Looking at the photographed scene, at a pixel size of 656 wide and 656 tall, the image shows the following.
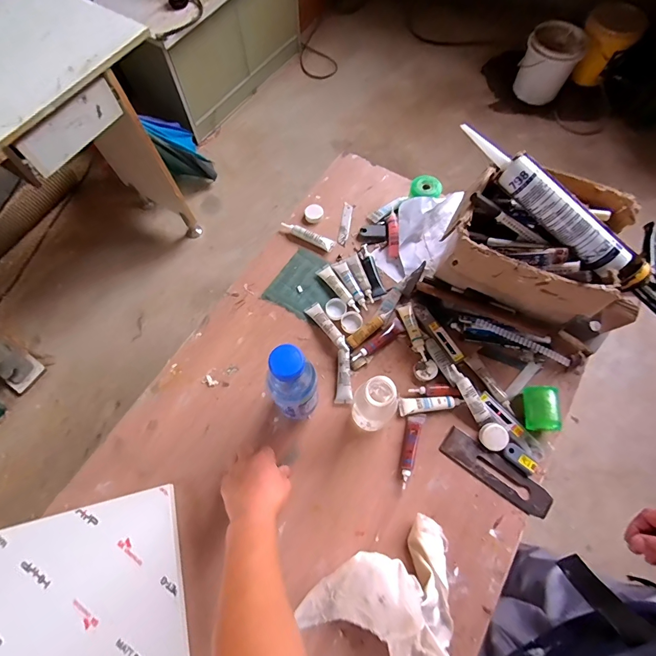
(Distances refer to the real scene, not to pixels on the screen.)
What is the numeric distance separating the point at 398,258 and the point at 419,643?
1.779ft

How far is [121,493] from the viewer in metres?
0.52

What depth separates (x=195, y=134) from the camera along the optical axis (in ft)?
5.47

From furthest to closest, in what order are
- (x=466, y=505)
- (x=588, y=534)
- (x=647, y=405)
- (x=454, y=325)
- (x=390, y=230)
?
(x=647, y=405) > (x=588, y=534) > (x=390, y=230) > (x=454, y=325) > (x=466, y=505)

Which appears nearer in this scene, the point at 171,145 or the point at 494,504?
the point at 494,504

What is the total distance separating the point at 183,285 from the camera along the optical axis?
4.798 ft

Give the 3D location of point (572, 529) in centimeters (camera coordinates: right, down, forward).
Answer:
(77.1, 63.3, 119.2)

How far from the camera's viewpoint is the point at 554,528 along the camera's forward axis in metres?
1.19

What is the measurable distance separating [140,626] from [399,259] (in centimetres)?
63.7

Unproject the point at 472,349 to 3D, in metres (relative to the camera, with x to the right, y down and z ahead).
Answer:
(0.240, 0.035, 0.629)

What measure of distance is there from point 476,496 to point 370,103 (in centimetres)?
198.8

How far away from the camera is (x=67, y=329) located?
1371 mm

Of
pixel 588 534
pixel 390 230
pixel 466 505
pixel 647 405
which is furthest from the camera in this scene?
pixel 647 405

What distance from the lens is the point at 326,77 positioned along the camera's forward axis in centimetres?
194.2

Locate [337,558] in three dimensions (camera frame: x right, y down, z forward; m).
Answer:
(0.012, 0.304, 0.499)

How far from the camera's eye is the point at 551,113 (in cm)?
218.1

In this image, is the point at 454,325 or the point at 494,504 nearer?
the point at 494,504

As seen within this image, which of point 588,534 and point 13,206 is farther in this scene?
point 13,206

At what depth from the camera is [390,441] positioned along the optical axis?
0.55 metres

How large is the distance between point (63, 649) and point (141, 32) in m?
1.20

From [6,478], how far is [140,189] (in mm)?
1064

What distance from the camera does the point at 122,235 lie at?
156.4 centimetres

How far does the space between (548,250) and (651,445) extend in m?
1.26
